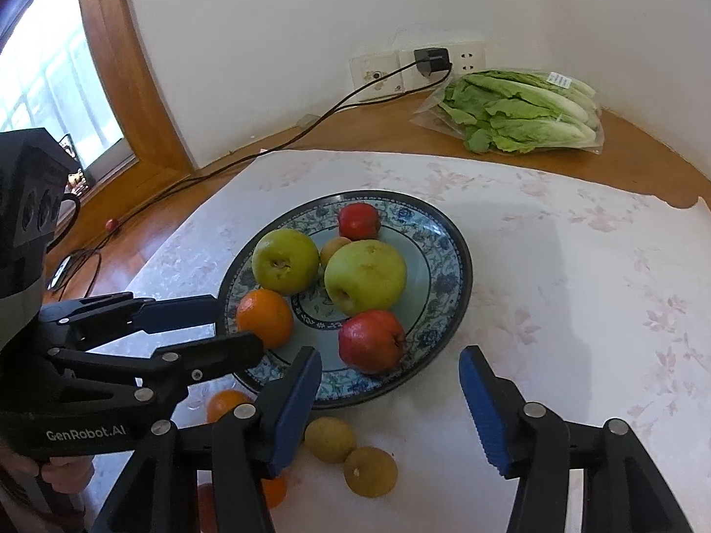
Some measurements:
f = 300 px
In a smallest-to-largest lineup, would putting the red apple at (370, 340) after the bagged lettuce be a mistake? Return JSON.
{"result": "yes"}

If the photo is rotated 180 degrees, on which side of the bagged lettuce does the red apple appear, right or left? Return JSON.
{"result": "right"}

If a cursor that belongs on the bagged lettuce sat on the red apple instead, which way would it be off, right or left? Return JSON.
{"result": "left"}

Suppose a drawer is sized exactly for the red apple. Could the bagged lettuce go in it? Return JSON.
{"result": "no"}

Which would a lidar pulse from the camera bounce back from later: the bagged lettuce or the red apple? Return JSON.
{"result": "the bagged lettuce"}

